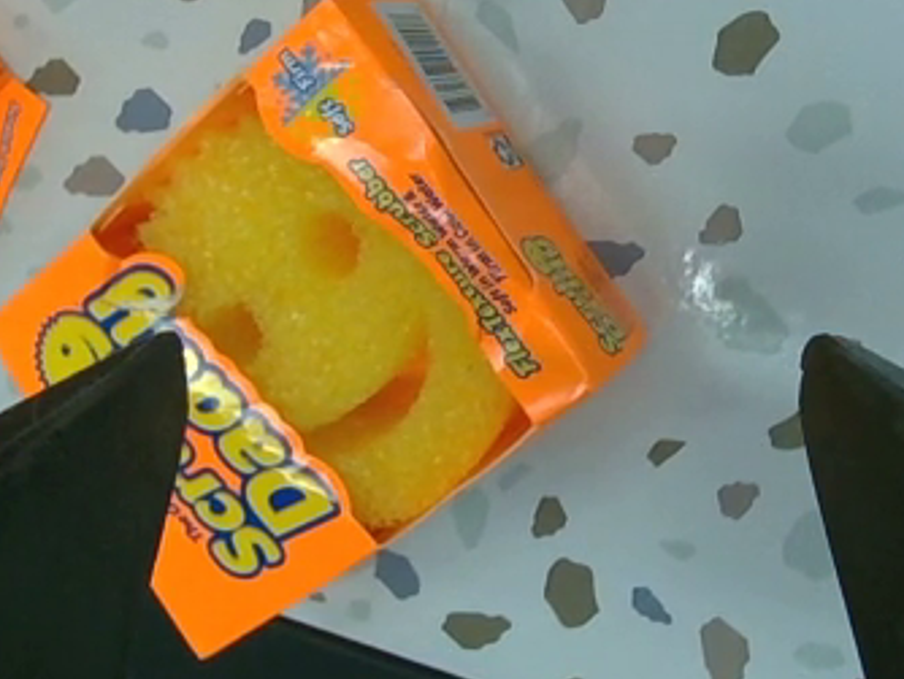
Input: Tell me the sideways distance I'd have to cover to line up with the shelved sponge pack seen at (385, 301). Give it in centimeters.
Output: 2.4 centimeters left
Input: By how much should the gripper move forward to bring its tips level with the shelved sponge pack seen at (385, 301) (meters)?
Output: 0.058 meters
